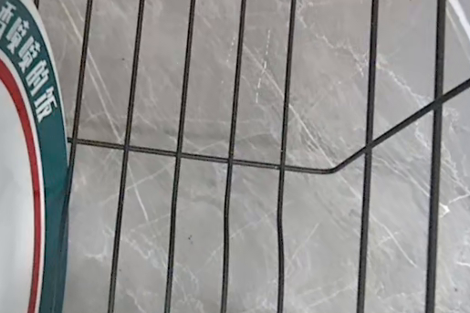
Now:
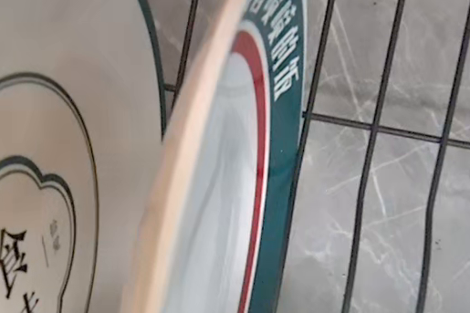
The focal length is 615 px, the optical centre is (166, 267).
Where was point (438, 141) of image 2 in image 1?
[174, 155]
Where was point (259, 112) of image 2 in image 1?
[25, 130]
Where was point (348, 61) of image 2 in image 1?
[107, 102]
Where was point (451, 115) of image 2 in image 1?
[182, 136]
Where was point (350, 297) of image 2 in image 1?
[122, 285]
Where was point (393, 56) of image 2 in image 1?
[136, 95]
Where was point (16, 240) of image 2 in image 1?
out of view
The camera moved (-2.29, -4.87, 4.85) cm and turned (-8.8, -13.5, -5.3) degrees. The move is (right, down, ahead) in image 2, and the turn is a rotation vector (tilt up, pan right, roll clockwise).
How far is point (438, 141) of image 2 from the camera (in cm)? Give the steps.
Match in image 1: (174, 155)
Lens distortion: small, but non-square pixels can throw off triangulation
Depth by eye ≈ 25.3 cm
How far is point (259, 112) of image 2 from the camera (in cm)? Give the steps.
Match in image 1: (25, 130)
Lens distortion: small, but non-square pixels can throw off triangulation
Depth by eye ≈ 19.9 cm
